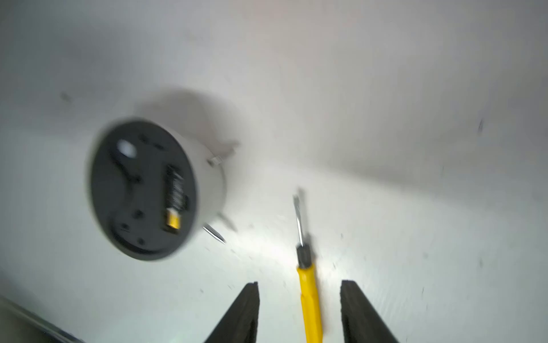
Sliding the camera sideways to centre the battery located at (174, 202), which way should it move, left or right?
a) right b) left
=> b)
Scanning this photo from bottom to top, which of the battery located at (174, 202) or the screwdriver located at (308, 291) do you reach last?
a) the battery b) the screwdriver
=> a)
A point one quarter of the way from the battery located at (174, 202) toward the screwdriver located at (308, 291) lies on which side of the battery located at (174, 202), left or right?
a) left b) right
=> b)
